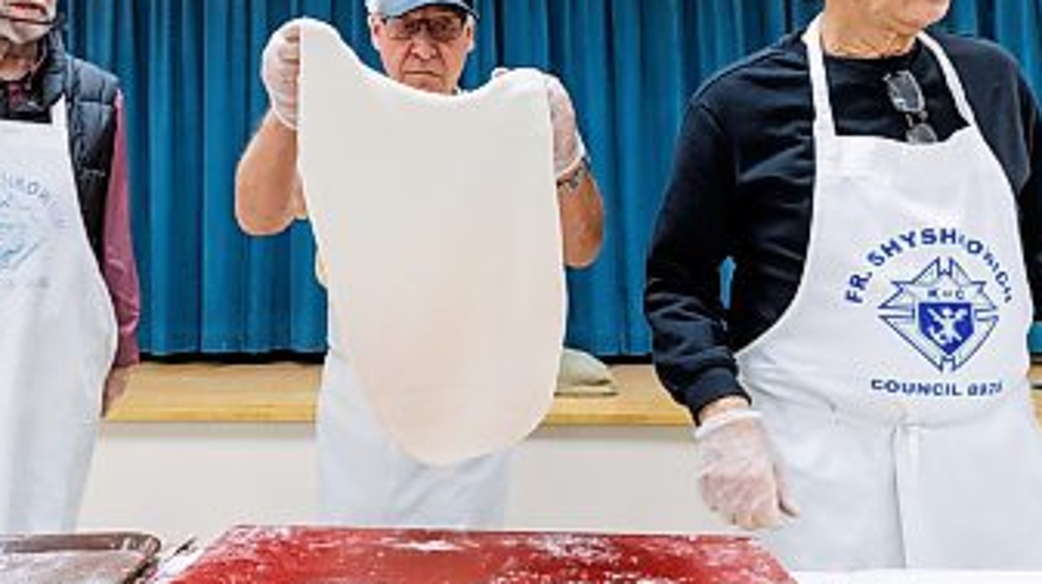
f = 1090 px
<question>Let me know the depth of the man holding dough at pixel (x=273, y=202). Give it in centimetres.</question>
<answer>Depth: 167.4 centimetres.</answer>
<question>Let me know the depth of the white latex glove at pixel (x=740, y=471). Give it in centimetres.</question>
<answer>Depth: 135.8 centimetres.</answer>
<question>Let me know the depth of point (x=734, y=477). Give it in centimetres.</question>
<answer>Depth: 136.1 centimetres.</answer>
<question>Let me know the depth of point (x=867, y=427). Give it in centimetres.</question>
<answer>Depth: 145.7 centimetres.</answer>
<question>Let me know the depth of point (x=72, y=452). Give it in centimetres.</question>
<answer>Depth: 192.0 centimetres.</answer>
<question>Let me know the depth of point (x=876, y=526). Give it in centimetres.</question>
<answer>Depth: 143.8 centimetres.</answer>
